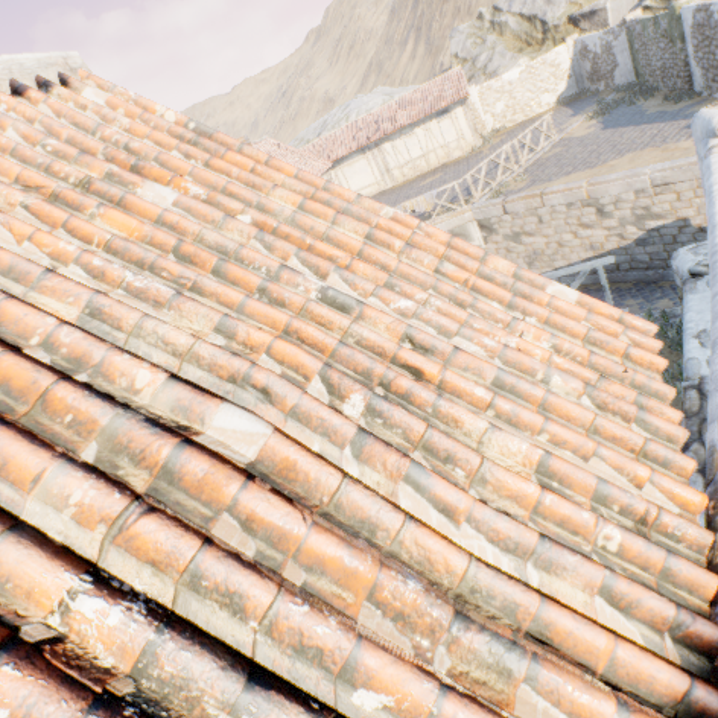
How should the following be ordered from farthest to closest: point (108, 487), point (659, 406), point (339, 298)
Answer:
1. point (659, 406)
2. point (339, 298)
3. point (108, 487)

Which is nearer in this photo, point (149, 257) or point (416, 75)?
point (149, 257)

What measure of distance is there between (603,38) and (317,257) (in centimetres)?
3020

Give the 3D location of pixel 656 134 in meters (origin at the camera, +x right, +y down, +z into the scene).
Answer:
(9.75, -7.42, 15.87)

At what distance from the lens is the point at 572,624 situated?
1482mm

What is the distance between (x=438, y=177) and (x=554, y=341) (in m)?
25.8

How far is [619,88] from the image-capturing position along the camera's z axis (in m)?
24.1

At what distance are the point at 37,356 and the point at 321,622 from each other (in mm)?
1213

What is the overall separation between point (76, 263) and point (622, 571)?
2284 mm

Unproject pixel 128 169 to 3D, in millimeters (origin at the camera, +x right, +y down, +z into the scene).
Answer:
(-1278, -1054, 2575)

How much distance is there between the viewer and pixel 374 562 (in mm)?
1384

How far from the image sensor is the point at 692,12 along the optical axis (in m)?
15.8

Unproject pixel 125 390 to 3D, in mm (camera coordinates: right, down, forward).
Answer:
(-779, 99, 1601)

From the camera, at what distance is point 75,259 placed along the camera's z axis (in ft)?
6.21

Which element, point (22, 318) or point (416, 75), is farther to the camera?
point (416, 75)

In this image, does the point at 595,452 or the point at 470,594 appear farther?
the point at 595,452

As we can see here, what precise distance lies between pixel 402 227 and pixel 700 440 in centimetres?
376

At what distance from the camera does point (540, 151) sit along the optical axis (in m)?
20.7

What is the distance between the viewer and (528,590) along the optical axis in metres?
1.51

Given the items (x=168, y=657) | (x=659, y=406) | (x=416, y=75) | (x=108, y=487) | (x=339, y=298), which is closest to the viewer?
(x=168, y=657)

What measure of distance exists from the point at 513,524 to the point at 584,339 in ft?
4.78

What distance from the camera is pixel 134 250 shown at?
2026mm

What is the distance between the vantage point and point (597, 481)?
188 cm
